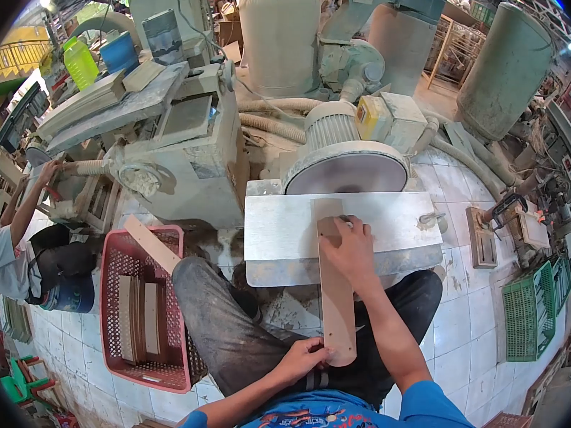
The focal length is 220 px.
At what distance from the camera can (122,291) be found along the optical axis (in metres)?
0.722

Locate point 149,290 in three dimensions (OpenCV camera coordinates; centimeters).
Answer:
(-64.0, 35.7, 83.9)

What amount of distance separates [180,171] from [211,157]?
0.128 metres

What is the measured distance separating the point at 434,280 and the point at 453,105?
8.392 ft

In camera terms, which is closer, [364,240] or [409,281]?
[364,240]

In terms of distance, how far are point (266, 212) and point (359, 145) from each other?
251 mm

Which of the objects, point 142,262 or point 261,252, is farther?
point 142,262

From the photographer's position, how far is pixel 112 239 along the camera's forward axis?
2.379ft

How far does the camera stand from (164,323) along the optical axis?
0.829 metres

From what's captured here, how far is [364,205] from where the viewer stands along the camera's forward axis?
1.663ft

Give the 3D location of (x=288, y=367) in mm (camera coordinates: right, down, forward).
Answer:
(4, 289, 339)

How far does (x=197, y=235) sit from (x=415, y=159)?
1.422 m

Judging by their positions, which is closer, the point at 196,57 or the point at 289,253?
the point at 289,253

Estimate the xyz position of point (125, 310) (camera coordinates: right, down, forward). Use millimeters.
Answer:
(-689, 410, 688)

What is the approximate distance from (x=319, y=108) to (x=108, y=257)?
3.208 ft

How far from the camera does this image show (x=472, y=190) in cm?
111.5

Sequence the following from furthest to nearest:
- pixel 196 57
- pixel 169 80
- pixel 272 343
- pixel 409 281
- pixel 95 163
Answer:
pixel 95 163 > pixel 196 57 > pixel 409 281 > pixel 272 343 > pixel 169 80

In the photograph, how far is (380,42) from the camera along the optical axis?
1.113 metres

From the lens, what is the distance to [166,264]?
66.7 cm

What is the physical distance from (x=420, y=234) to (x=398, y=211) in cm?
8.5

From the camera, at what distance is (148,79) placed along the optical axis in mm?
362

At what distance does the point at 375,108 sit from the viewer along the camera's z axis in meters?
0.413

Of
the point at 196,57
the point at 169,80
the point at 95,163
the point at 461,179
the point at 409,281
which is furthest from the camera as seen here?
the point at 461,179
